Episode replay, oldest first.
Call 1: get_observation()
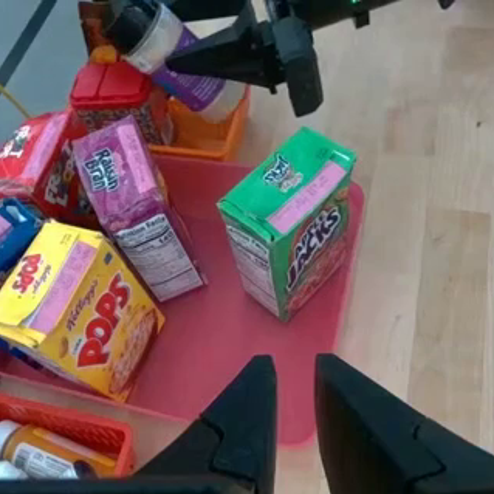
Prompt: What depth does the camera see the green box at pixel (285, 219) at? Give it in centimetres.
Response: The green box at pixel (285, 219) sits about 27.1 cm away.

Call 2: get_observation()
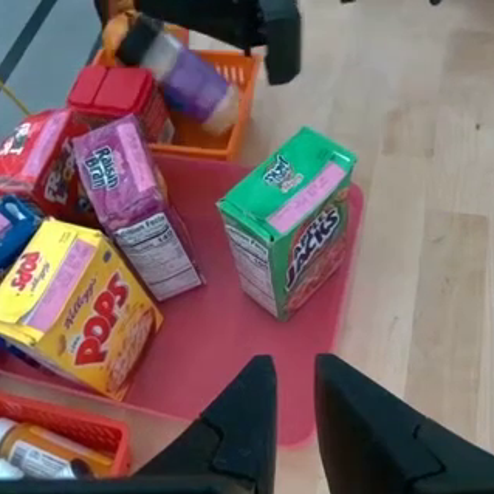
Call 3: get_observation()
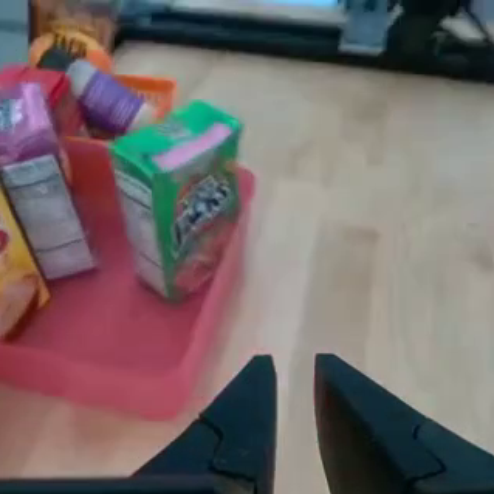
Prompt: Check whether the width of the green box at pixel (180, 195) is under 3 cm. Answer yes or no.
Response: no

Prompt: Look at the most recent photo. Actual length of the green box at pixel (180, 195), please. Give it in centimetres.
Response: About 12.1 cm, I think.

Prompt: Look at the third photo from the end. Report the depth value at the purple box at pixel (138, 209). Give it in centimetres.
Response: The camera is 28.8 cm from the purple box at pixel (138, 209).

